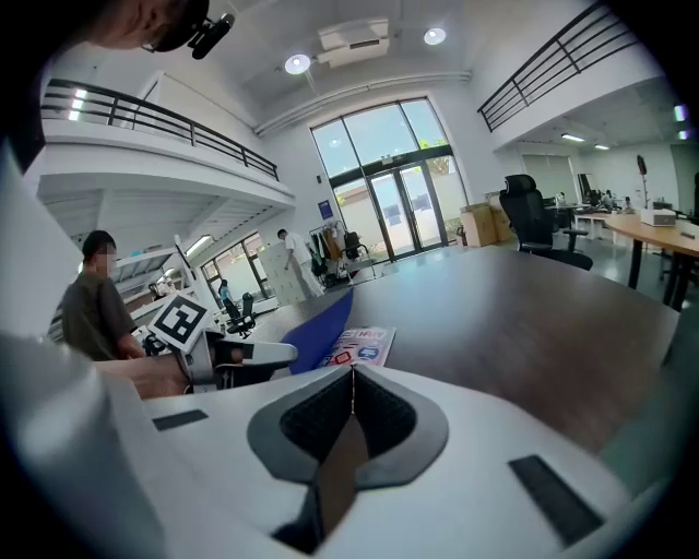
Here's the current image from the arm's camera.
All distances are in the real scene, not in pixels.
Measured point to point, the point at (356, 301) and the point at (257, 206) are 4.36 metres apart.
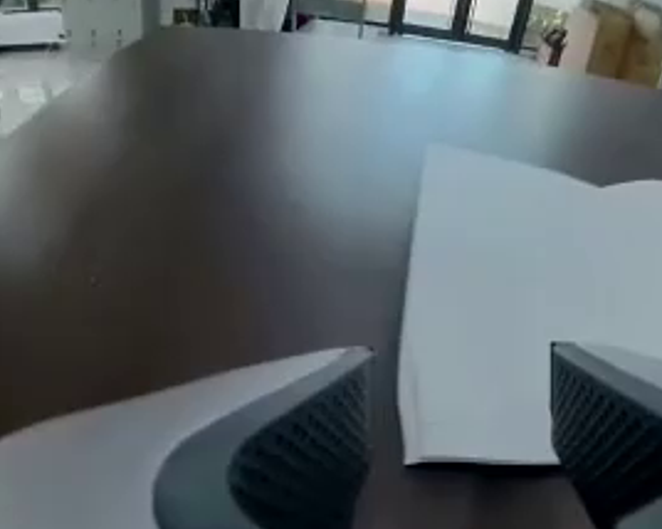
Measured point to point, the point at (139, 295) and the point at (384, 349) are 0.12 metres apart.
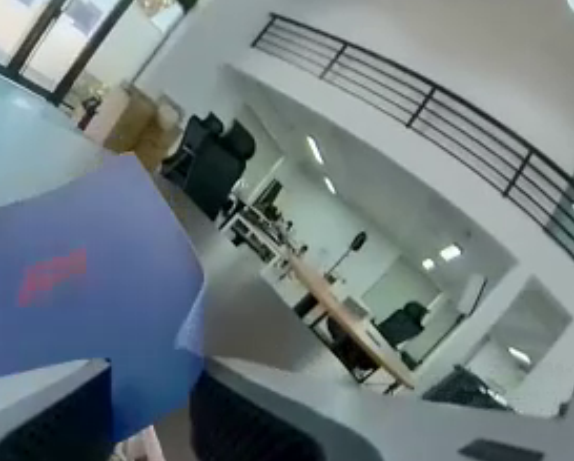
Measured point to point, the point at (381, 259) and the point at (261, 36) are 5.61 metres apart.
